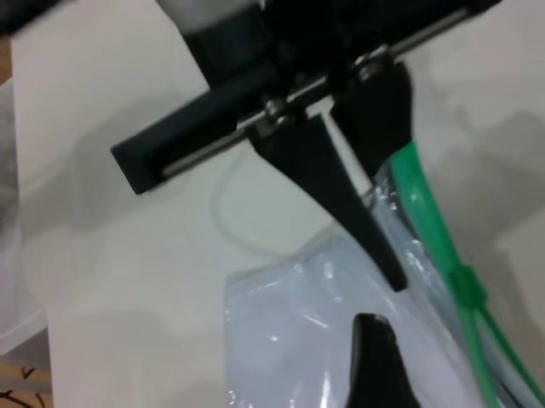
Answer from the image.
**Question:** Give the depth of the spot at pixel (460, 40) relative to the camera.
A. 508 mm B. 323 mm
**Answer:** B. 323 mm

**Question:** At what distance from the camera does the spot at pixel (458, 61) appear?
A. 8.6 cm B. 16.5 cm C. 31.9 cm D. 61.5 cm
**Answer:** C. 31.9 cm

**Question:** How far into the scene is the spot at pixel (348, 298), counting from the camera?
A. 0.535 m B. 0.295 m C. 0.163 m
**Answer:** B. 0.295 m

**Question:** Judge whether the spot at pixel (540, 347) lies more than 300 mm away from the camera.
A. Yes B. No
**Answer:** B. No

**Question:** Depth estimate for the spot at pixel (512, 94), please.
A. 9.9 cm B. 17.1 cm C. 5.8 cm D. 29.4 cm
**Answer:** D. 29.4 cm

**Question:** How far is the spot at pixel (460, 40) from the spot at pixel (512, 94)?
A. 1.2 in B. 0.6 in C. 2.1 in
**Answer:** C. 2.1 in

